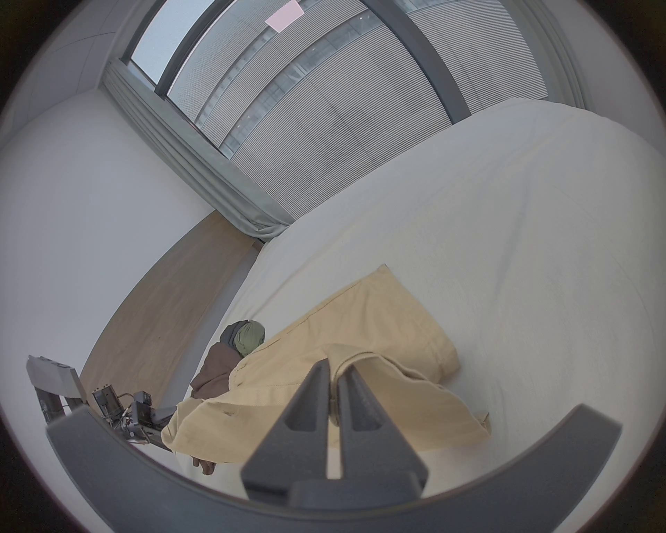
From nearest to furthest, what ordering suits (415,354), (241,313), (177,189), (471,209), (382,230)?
1. (415,354)
2. (471,209)
3. (382,230)
4. (241,313)
5. (177,189)

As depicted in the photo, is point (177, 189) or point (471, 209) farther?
point (177, 189)

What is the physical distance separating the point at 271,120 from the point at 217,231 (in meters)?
0.820

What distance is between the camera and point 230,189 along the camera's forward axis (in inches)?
42.53

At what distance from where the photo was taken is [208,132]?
3.107ft

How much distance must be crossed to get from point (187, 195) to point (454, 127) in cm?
172.7

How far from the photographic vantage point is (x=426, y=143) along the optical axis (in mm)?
715

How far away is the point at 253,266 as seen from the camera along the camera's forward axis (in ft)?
3.776

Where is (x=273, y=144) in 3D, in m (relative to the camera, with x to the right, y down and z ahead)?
(-0.383, -0.804, 1.011)

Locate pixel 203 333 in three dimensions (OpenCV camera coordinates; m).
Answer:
(-0.692, 0.359, 0.813)

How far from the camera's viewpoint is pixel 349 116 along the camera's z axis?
86.8 centimetres

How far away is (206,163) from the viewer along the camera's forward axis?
935 mm

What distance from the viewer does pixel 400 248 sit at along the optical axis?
0.361m

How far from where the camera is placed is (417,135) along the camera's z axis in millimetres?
882

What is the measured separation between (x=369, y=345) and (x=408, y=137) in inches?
46.95

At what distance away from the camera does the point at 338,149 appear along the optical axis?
1.007 metres

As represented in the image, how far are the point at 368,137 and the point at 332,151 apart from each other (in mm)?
239

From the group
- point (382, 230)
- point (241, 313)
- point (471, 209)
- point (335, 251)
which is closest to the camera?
point (471, 209)

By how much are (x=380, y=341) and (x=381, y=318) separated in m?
0.040

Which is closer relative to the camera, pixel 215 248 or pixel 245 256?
pixel 215 248

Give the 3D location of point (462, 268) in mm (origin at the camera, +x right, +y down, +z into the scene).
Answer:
(200, 2, 238)

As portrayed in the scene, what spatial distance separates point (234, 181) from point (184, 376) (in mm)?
1176

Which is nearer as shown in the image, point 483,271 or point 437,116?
point 483,271
